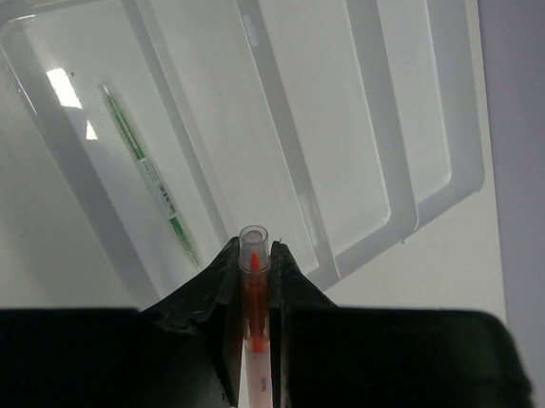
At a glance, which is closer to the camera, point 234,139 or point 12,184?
point 12,184

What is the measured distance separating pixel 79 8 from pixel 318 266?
275 mm

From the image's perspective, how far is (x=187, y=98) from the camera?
0.27 m

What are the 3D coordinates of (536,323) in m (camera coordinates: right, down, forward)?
(0.381, 0.173, 0.529)

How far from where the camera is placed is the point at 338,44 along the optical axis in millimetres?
324

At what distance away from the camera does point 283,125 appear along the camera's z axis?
0.31 m

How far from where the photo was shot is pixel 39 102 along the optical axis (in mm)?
226

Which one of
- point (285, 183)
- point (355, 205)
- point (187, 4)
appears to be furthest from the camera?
point (355, 205)

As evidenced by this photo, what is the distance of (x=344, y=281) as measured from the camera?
383mm

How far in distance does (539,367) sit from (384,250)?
40.3cm

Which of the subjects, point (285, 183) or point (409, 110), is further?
point (409, 110)

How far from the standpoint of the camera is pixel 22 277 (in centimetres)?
24.2

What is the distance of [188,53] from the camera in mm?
265

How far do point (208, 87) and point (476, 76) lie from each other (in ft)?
1.09

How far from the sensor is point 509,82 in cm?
42.3

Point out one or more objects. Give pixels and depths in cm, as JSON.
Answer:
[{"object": "tray", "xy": [473, 118], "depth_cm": 38.5}]

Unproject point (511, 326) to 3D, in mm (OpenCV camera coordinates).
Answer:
(370, 190, 570)

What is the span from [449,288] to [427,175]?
163mm
